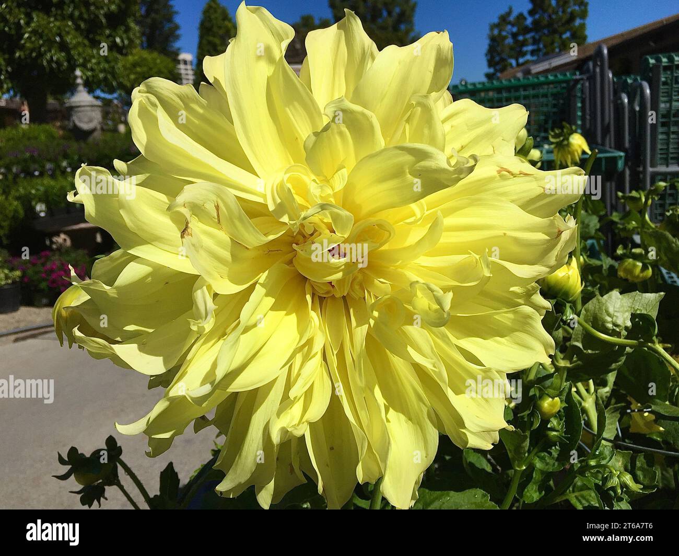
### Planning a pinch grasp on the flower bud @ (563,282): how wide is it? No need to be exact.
The flower bud @ (563,282): about 1 in.

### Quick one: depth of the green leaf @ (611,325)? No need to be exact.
About 18 in.

